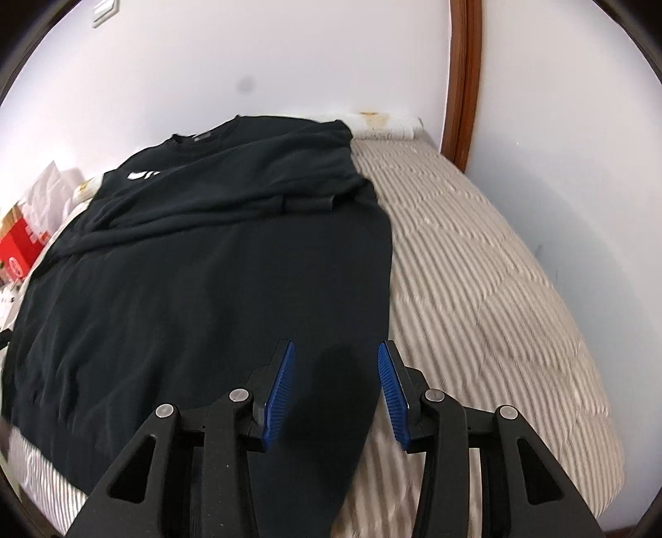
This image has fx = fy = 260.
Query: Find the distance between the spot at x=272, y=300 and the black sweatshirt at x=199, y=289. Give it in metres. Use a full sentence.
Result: The 3D distance between the spot at x=272, y=300 and the black sweatshirt at x=199, y=289 comes to 0.063 m.
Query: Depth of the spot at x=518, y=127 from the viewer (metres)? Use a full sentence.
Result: The spot at x=518, y=127 is at a depth of 0.285 m.
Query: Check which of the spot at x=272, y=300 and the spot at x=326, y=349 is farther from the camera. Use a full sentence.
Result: Checking the spot at x=272, y=300 against the spot at x=326, y=349, the farther from the camera turns out to be the spot at x=272, y=300.
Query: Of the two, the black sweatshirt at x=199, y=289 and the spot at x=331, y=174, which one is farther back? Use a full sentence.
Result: For the black sweatshirt at x=199, y=289 versus the spot at x=331, y=174, the deeper object is the spot at x=331, y=174.
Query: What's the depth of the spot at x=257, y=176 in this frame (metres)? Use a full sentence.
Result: The picture puts the spot at x=257, y=176 at a depth of 0.283 m.
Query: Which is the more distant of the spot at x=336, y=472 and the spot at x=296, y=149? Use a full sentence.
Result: Of the two, the spot at x=336, y=472 and the spot at x=296, y=149, the farther is the spot at x=296, y=149.
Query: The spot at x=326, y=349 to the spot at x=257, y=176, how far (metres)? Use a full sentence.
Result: The estimated distance from the spot at x=257, y=176 to the spot at x=326, y=349 is 0.231 m.
